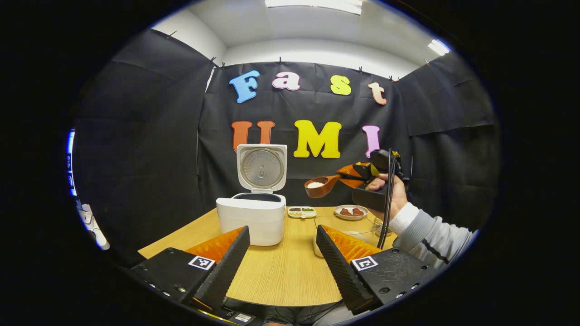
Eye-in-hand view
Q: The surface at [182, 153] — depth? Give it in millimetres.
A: 756mm
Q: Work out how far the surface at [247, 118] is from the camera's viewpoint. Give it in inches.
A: 36.3in
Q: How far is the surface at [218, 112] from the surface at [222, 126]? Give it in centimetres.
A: 13.0cm
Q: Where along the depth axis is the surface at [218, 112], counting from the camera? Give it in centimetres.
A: 89.7cm
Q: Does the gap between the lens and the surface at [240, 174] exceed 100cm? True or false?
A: False
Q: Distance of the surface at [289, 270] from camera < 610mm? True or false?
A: True
